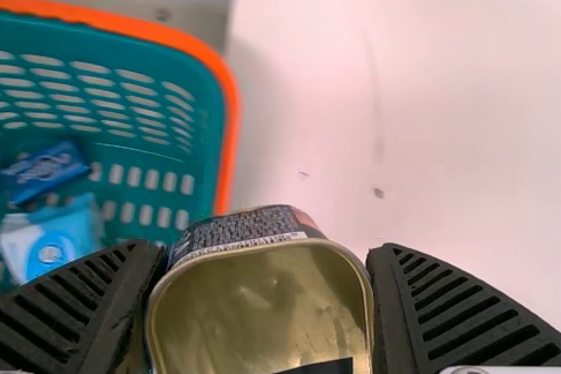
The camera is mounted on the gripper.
1. In this wrist photo, which way must the blue packet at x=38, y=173 be shifted sideways to sit at the horizontal centre?
Right.
2. Quick one: the blue packet narrower than 2.2 cm?
No.
3. in the picture, is the blue packet down or up relative to the basket at x=28, y=73?
Down.
4. Which way sideways should the basket at x=28, y=73 move so that it sits halfway across the photo horizontally?
Right.
